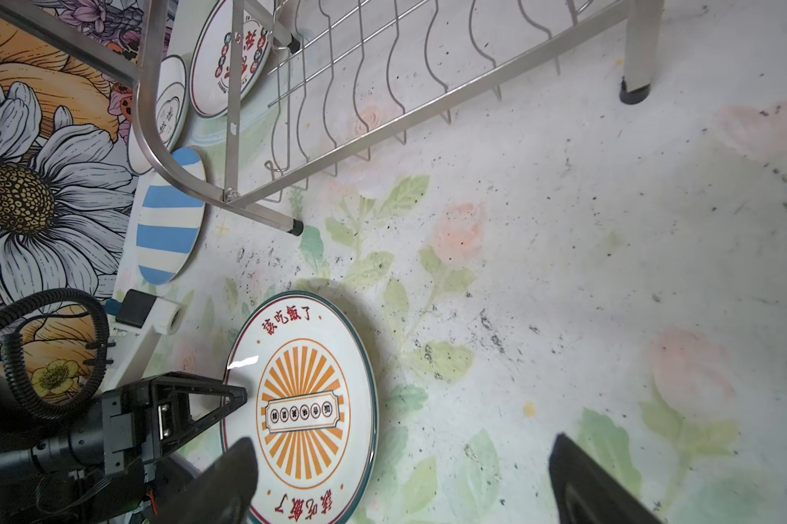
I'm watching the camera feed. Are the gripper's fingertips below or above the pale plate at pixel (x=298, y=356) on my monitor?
below
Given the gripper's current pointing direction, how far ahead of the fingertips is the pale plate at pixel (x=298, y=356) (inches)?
7.4
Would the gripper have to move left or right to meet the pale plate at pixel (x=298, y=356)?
left
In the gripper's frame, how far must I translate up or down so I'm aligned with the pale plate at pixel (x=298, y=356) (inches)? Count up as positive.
-5.1
